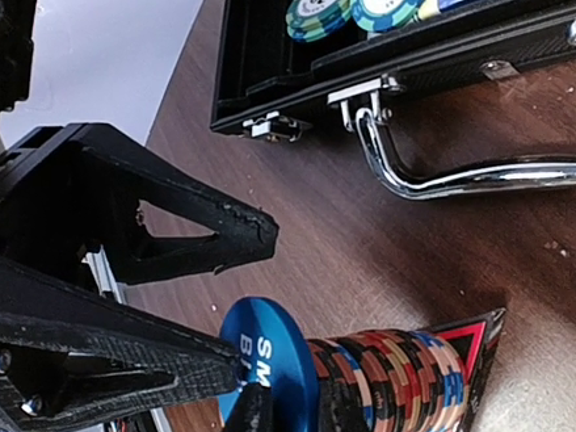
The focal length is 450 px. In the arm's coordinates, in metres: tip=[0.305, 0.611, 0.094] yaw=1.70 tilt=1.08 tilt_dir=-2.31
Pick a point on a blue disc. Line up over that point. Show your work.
Blue disc: pixel (277, 361)
Going straight down, the gripper lands at: (365, 386)
Gap right in the image ≈ -0.001 m
Gap up in the image ≈ 0.010 m
Image right, in the arm's axes = (cos(yaw), sin(yaw)) = (cos(1.70), sin(1.70)) = (-0.129, 0.992)
Image up, in the arm's axes = (-sin(yaw), cos(yaw)) = (-0.992, -0.129)
Move = gap right * image right + gap up * image up = -0.001 * (-0.129, 0.992) + 0.010 * (-0.992, -0.129) = (-0.010, -0.002) m
Target = tip + move = (0.305, 0.611) + (-0.010, -0.002) = (0.295, 0.609) m
Length of the move = sqrt((-0.010)^2 + (-0.002)^2) = 0.010 m
Lined up before moving (within 0.02 m)? 0.010 < 0.02, so yes
